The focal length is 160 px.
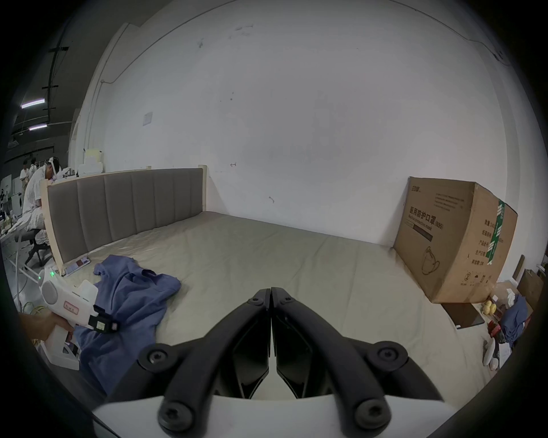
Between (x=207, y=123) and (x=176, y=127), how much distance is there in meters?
0.41

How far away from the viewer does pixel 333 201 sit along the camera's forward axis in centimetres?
101.5

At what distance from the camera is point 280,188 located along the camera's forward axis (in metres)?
1.10

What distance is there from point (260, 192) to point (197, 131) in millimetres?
806

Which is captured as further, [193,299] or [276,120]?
[276,120]

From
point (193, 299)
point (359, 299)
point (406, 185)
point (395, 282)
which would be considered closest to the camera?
point (193, 299)

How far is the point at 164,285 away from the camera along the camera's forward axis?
0.40m

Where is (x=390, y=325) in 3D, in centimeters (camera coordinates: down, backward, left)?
(31.8, -33.4, -34.9)

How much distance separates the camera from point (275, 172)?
1.08 m

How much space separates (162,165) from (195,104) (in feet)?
2.34

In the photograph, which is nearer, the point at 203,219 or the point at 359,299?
the point at 359,299

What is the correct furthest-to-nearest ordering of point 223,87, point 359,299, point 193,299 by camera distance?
point 223,87 > point 359,299 > point 193,299

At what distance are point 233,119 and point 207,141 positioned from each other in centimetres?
29.5

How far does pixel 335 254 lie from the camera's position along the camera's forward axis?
30.29 inches

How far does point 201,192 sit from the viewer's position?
1235 mm

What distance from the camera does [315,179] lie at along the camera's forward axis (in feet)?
3.33

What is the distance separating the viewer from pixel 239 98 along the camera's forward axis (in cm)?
100.6

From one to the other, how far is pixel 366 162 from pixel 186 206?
1.27 meters

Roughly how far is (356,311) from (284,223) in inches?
31.86

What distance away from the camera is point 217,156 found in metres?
1.18

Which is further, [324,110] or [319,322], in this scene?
[324,110]

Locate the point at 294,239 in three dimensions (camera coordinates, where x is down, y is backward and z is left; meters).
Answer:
(0.115, -0.901, -0.114)

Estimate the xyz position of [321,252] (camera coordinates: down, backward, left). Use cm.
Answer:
(16.7, -78.6, -24.1)
